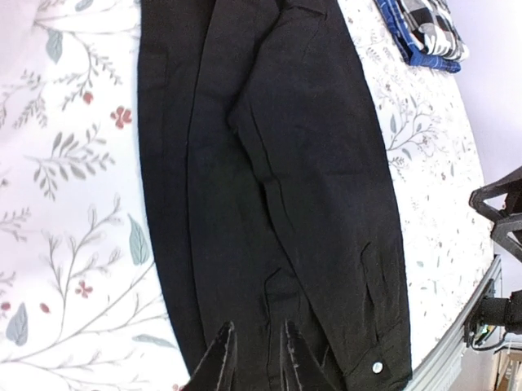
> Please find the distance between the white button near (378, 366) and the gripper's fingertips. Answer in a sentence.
Distance from the claw tips to the white button near (378, 366) is estimated at 242 mm.
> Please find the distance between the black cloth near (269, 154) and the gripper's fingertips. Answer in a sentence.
Distance from the claw tips to the black cloth near (269, 154) is estimated at 150 mm.
